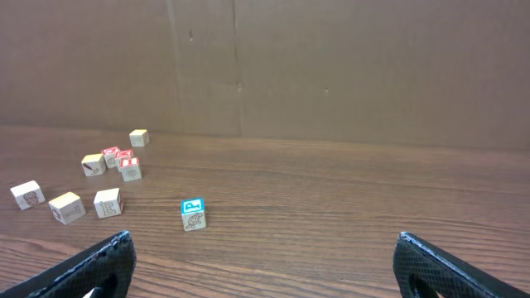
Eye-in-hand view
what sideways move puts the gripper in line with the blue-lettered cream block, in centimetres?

9.7 centimeters left

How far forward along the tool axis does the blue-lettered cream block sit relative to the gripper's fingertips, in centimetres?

22.7 centimeters

